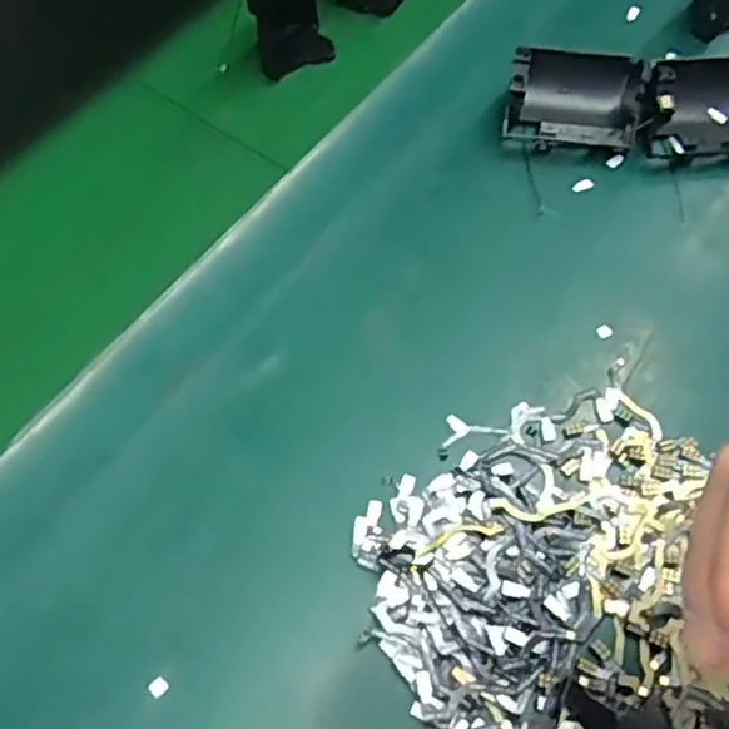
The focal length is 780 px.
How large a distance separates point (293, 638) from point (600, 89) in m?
0.333

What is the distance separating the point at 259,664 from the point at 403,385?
0.137 m

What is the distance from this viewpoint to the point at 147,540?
327 millimetres

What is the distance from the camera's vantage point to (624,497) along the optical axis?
337 mm

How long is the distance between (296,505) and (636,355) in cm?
17.7

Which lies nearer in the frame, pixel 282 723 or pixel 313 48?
pixel 282 723

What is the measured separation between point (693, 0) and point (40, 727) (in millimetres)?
520

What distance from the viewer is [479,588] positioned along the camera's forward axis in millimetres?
311

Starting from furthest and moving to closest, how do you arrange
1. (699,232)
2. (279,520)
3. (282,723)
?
(699,232), (279,520), (282,723)

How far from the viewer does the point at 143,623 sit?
316mm

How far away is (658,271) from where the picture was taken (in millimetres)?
400

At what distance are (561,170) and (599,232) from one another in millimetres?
43

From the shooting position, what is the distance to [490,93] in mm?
443

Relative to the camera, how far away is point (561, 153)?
16.73 inches

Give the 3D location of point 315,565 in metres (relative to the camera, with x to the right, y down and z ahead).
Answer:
(-0.020, 0.084, 0.327)

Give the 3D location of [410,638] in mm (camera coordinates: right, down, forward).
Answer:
(18, 108, 308)

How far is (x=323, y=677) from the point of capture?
12.16 inches

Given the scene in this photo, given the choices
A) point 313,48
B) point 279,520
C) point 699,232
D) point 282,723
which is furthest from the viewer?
point 313,48

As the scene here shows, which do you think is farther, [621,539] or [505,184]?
[505,184]

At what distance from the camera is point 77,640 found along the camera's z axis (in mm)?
312

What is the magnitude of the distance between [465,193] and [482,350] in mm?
93

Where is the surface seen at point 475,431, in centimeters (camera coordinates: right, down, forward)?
(5.1, 3.1, 35.5)
